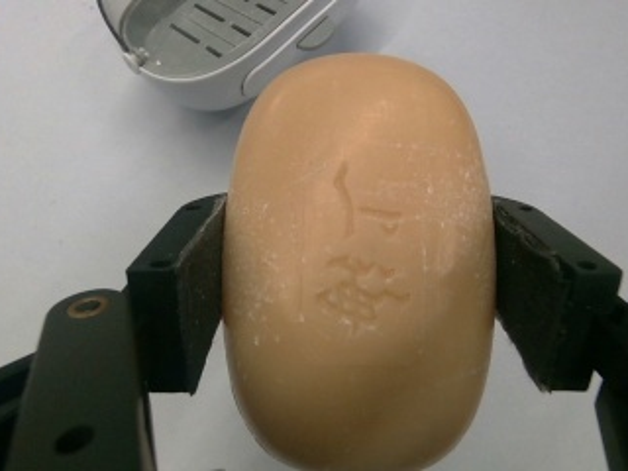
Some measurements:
**Question:** Find the distance between the point at (609, 69) and the camera.
A. 22.3 cm B. 11.1 cm
**Answer:** A

**Question:** Find the distance between the point at (40, 93) and the camera.
A. 68.7 cm B. 24.1 cm C. 34.2 cm D. 48.5 cm
**Answer:** B

**Question:** Find the distance between the soap dish at pixel (214, 46) and the camera.
A. 20.3 cm B. 43.3 cm C. 4.5 cm D. 9.5 cm
**Answer:** A

**Question:** Find the distance between the point at (91, 309) and the camera.
A. 10.5 cm B. 7.3 cm C. 15.1 cm D. 5.1 cm
**Answer:** B

**Question:** Find the distance between the point at (456, 366) and the camera.
A. 5.1 cm B. 7.6 cm
**Answer:** B

**Question:** Find the distance between the point at (106, 83) and the camera.
A. 24.1 cm B. 13.3 cm
**Answer:** A

**Question:** Please report the distance between the lens and the point at (244, 291).
A. 5.0 cm B. 3.1 cm C. 1.9 cm D. 7.9 cm
**Answer:** D

